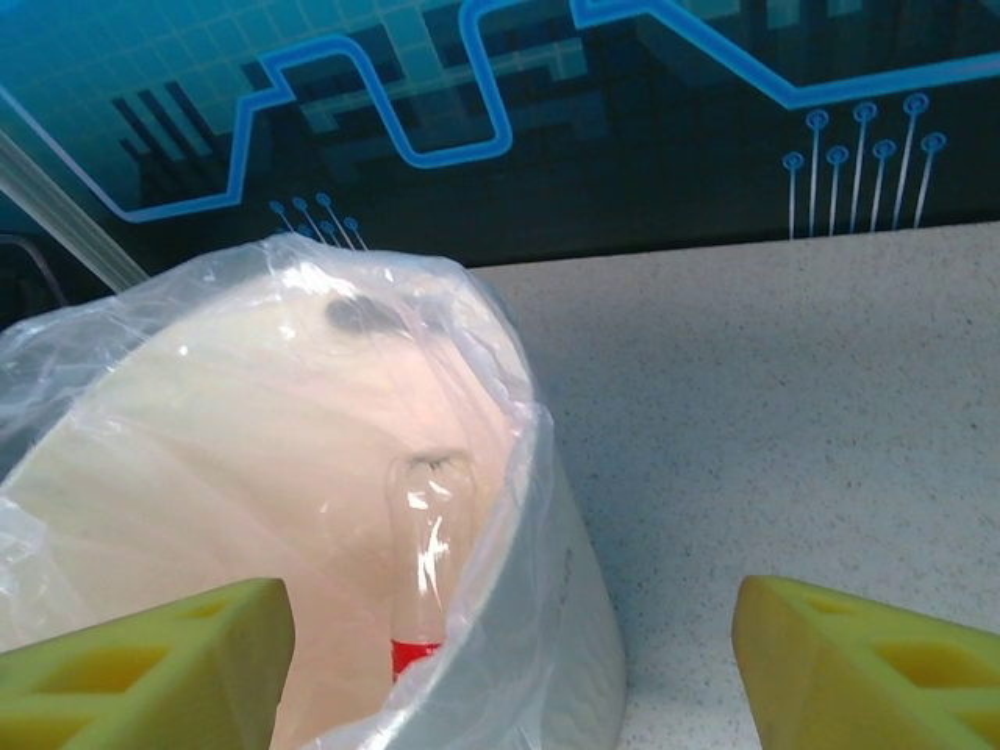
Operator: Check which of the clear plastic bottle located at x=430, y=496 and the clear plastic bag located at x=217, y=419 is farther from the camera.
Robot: the clear plastic bottle
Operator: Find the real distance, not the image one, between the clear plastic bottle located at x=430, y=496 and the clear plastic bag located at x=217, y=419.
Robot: 14.0 cm
